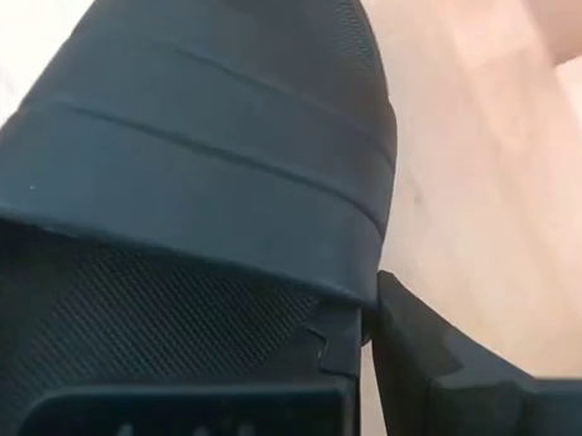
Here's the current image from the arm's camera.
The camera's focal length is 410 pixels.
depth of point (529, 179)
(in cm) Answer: about 18.8 cm
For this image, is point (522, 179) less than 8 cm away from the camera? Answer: no
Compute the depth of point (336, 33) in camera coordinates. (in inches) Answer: about 5.2 in
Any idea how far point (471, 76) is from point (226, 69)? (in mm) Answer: about 134 mm
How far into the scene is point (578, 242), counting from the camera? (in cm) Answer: about 18.6 cm
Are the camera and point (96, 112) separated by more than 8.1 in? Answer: no
